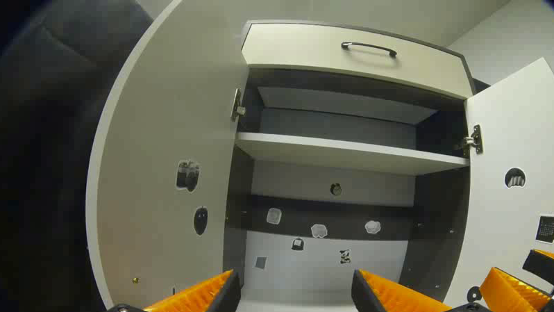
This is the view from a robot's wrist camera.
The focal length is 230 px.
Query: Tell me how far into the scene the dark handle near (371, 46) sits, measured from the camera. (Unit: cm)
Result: 26.0 centimeters
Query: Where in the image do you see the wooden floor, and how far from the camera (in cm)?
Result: I can't tell, because I don't see any wooden floor.
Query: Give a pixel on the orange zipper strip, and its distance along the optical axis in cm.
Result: I don't see an orange zipper strip.
